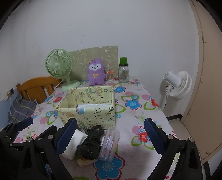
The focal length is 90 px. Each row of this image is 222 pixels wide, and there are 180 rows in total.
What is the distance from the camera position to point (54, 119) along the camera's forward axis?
12.86 inches

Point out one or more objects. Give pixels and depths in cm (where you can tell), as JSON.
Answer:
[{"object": "white fan", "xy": [179, 86], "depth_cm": 54.4}, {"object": "crumpled black bag", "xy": [91, 144], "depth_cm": 17.5}, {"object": "clear tube packet", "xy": [109, 144]}]

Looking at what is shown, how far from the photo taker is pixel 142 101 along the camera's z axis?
1.331 ft

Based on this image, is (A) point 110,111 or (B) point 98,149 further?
(A) point 110,111

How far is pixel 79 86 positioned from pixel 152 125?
626 millimetres

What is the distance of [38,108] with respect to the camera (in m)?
0.399

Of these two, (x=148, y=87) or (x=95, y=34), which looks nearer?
(x=95, y=34)

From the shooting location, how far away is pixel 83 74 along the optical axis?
73.1 cm

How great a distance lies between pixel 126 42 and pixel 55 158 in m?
0.753

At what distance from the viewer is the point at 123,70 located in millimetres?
578

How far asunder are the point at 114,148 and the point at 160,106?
94.1 cm

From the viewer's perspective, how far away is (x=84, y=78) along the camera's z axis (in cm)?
74.6

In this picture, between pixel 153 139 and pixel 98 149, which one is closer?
pixel 153 139

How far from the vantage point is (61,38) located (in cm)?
54.8

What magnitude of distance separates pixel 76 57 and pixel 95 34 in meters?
0.255

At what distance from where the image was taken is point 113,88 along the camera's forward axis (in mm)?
339

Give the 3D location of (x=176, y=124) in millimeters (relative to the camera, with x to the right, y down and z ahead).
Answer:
(1031, 465, 985)

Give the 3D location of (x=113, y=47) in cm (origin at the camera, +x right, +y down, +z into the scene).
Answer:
(2.9, -38.6, 62.1)
